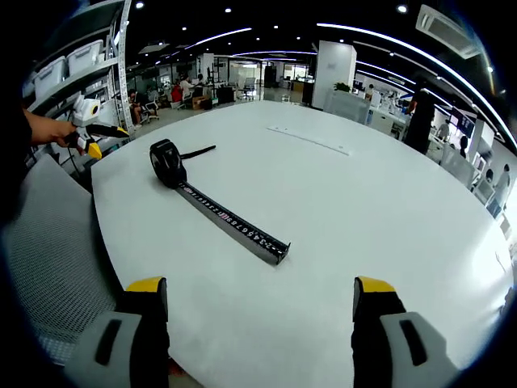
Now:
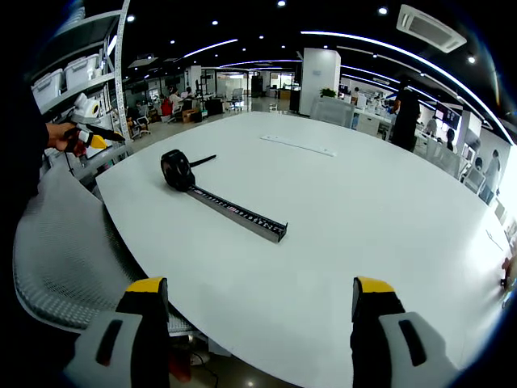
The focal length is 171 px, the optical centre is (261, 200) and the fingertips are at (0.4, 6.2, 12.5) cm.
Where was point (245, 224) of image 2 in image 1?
[236, 236]
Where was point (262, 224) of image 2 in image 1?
[257, 240]
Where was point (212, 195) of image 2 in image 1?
[202, 195]
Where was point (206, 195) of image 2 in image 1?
[196, 195]
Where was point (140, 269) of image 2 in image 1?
[115, 276]
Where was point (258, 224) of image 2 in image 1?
[253, 240]
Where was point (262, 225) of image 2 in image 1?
[257, 241]
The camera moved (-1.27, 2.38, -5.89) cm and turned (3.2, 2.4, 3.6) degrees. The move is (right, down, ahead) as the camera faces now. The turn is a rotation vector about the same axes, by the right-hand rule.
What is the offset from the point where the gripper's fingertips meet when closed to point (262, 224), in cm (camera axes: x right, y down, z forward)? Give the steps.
Same point in image 1: (257, 240)
Lens distortion: small
Without the rotation = (257, 240) rotated by (-3.2, -2.4, -3.6) degrees = (253, 251)
Disparity in y = 251 − 224 = 27 px
Pixels from centre = 251 − 200 = 51 px
Depth = (focal length × move down − pixels from centre × move ahead) / disparity = (171 × 2.38 − 51 × (-5.89)) / 27 = (406.98 − (-300.39)) / 27 = 707.37 / 27 = 26.2 cm
Right of the camera = (x − centre x) × depth / focal length = (262 − 261) × 26.2 / 171 = 0.2 cm
Down from the camera = (y − centre y) × depth / focal length = (224 − 200) × 26.2 / 171 = 3.7 cm
From the fingertips = (right, down, depth) − fingertips = (0.2, 3.7, 26.2) − (0.4, 6.2, 12.5) = (-0.2, -2.5, 13.7) cm
Between the fingers? no
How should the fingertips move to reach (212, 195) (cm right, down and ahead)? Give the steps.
Same point in image 1: (202, 195)
Lens distortion: small
Without the rotation = (202, 195) rotated by (-3.2, -2.4, -3.6) degrees = (194, 209)
Disparity in x = 194 − 212 = -18 px
Pixels from centre = 194 − 261 = -67 px
Depth = (focal length × move right − pixels from centre × move ahead) / disparity = (171 × (-1.27) − (-67) × (-5.89)) / (-18) = (-217.17 − 394.63) / (-18) = -611.8 / (-18) = 34.0 cm
Right of the camera ≈ -10.0 cm
Down from the camera ≈ -1.0 cm
From the fingertips = (right, down, depth) − fingertips = (-10.0, -1.0, 34.0) − (0.4, 6.2, 12.5) = (-10.4, -7.2, 21.5) cm
Between the fingers? no
